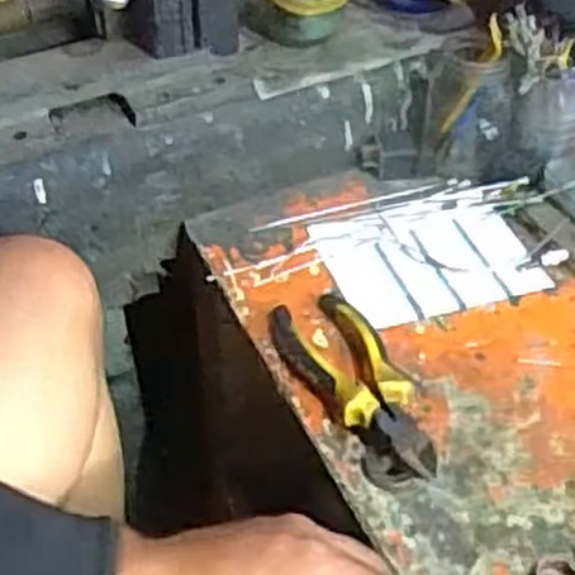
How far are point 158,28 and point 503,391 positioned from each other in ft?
1.14

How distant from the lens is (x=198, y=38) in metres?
0.70

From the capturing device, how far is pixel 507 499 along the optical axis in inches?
22.84

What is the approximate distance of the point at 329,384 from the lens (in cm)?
61.2

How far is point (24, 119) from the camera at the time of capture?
0.67 m

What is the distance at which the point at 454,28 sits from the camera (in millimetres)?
787

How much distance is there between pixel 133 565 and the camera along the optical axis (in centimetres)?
47.6

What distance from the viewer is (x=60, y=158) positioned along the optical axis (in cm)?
66.9

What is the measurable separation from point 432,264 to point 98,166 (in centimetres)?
25.1

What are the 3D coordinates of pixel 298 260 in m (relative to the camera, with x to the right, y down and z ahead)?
(0.007, -0.021, 0.703)

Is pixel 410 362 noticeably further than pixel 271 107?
No

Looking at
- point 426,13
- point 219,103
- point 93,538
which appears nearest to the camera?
point 93,538

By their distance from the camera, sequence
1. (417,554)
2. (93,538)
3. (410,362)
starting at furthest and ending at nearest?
(410,362) → (417,554) → (93,538)

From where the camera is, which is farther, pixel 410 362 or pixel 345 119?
pixel 345 119

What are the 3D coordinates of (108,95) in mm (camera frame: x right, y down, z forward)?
(-134, -143, 692)

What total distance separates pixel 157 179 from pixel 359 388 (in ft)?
0.75

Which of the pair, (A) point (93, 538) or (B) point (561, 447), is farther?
(B) point (561, 447)

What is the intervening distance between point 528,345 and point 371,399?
129 millimetres

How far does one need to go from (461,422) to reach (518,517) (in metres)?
0.07

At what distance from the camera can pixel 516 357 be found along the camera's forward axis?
2.131 ft

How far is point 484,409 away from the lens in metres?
0.62

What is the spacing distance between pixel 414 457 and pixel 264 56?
356 mm

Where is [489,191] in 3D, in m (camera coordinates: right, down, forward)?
(0.152, -0.074, 0.743)
